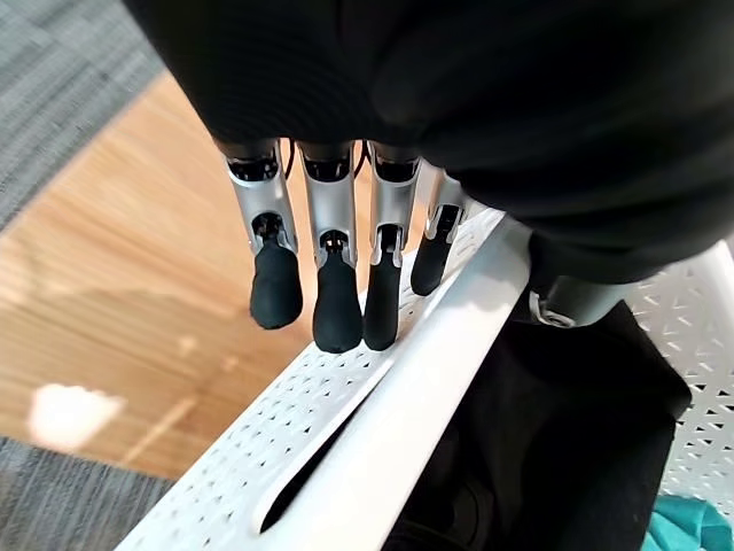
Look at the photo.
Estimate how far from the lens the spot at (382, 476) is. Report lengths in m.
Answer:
approx. 0.102 m
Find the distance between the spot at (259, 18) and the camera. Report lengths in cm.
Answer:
approx. 5.6 cm
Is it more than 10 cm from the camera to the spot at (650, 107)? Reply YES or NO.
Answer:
NO
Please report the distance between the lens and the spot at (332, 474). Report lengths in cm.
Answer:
approx. 10.3 cm
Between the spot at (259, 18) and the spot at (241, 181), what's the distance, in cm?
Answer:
approx. 6.0 cm
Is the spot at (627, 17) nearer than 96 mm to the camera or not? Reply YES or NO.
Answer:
YES
